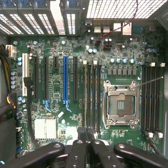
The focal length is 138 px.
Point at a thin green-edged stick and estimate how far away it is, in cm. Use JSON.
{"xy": [85, 95], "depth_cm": 29.2}
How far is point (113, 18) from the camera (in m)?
0.254
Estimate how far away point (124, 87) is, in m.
0.291
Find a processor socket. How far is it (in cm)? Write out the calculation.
Location: (120, 105)
Opposite edges: (120, 85), (120, 125)
Span in pixels = 125 - 85 = 40 px
Physical span ~ 8.5 cm
Depth = focal length * physical span / span in pixels = 138 * 8.5 / 40 = 29.3 cm
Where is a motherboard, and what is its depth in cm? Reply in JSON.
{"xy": [56, 88], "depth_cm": 29.4}
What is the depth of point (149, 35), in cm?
29.2
